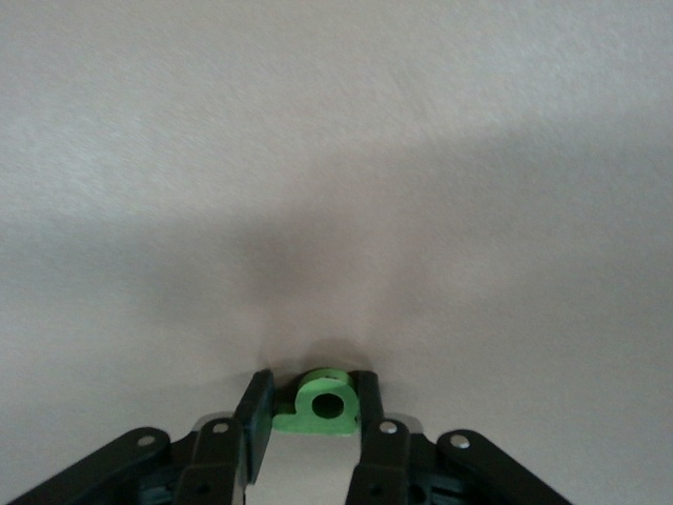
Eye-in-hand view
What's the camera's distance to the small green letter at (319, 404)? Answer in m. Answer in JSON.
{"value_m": 0.155}
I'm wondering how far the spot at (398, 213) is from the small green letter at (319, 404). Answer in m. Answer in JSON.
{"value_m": 0.078}
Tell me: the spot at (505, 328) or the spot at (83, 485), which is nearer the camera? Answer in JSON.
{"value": "spot at (83, 485)"}
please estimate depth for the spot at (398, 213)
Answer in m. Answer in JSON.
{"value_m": 0.143}
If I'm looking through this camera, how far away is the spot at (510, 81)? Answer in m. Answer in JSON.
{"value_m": 0.132}
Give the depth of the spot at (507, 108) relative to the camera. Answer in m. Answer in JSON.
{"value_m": 0.134}
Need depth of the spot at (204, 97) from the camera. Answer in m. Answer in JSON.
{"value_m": 0.135}
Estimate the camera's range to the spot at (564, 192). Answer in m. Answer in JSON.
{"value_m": 0.140}
